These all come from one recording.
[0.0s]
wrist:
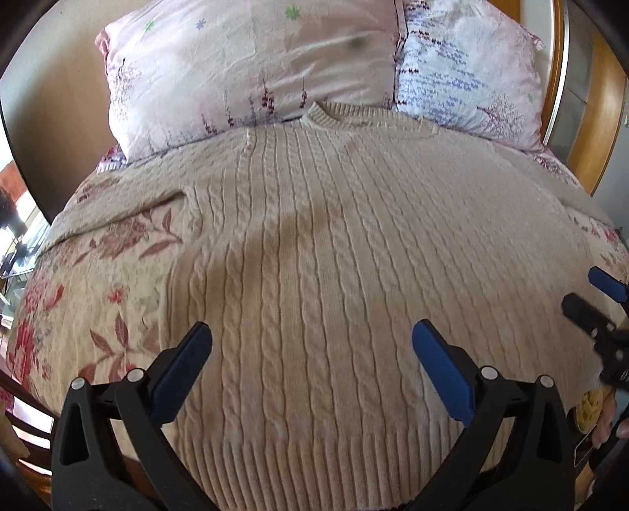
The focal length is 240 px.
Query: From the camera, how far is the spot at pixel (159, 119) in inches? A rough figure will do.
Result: 11 in.
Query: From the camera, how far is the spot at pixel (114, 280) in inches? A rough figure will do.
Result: 7 in.
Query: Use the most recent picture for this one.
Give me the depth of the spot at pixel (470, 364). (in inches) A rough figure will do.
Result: 3 in.
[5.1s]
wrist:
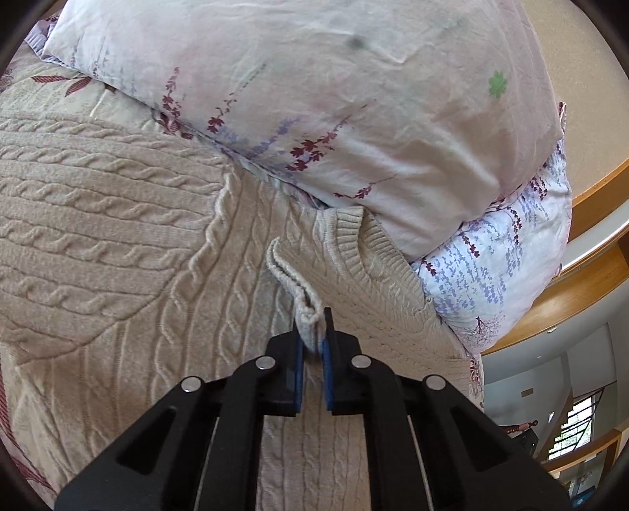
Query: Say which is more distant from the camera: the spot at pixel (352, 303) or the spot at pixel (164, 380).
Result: The spot at pixel (352, 303).
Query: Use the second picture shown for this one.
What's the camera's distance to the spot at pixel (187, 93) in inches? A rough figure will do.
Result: 4 in.
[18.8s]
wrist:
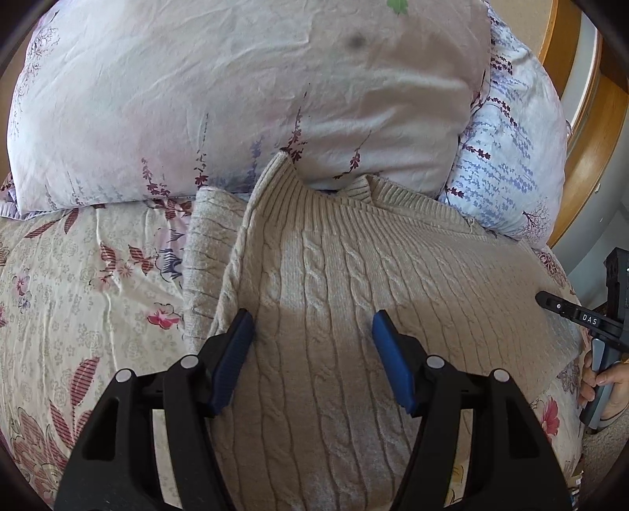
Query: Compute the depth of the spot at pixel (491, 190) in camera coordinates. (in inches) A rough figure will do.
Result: 10 in.
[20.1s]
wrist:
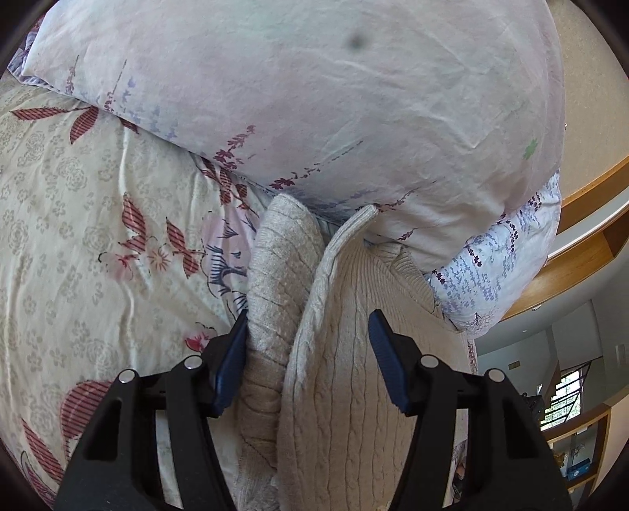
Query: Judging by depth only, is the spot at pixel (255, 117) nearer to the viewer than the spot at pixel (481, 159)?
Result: Yes.
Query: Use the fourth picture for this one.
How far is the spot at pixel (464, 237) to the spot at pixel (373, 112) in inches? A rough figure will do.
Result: 8 in.
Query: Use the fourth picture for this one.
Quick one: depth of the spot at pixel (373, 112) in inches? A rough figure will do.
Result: 4 in.
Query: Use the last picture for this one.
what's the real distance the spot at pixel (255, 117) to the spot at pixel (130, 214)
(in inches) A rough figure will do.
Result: 3 in.
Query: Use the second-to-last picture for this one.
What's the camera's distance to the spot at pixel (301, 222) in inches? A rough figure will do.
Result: 7 in.
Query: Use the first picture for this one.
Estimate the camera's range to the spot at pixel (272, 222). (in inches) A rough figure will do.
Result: 7 in.
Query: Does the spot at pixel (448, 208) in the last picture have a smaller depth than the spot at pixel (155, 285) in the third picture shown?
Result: No.
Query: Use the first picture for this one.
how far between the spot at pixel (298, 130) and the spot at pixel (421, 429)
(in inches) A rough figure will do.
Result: 15 in.
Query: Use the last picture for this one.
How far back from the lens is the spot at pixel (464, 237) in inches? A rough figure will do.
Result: 9 in.
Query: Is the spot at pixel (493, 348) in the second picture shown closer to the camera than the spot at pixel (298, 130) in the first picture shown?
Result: No.
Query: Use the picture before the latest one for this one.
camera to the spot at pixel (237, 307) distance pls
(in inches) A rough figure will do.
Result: 5 in.
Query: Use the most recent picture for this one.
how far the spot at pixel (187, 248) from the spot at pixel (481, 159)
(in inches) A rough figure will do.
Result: 7 in.
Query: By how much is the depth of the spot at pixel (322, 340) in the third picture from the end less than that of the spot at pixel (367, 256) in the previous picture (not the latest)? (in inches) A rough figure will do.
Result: 3 in.
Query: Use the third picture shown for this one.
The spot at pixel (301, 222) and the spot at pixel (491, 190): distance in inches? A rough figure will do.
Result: 11 in.
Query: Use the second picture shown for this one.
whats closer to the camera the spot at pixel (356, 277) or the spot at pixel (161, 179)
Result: The spot at pixel (161, 179).
